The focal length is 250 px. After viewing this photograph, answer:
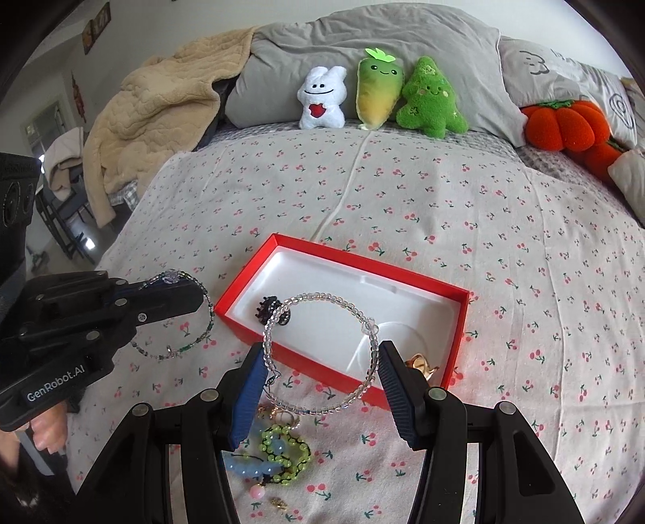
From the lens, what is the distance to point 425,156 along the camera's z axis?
0.317m

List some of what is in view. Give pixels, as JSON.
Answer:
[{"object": "dark bead bracelet", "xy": [202, 319]}]

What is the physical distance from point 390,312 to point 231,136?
75.0 cm

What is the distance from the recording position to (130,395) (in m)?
0.188

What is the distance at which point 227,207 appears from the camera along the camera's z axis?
0.355 metres

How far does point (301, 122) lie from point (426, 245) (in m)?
0.458

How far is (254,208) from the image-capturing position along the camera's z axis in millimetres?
343

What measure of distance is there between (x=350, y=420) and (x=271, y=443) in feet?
0.205

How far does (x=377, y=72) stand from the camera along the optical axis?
38.4cm

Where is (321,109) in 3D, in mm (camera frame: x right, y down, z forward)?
(-6, -401, 470)

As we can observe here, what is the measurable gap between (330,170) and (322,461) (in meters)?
0.365

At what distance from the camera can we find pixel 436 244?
0.828ft

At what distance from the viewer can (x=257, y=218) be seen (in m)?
0.321

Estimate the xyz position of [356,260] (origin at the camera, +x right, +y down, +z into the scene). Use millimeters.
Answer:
(26, -18, 197)

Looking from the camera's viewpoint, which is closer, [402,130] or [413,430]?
[413,430]

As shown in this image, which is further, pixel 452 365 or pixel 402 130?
pixel 402 130

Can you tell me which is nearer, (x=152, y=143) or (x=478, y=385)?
(x=478, y=385)

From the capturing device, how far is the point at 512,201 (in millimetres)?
260
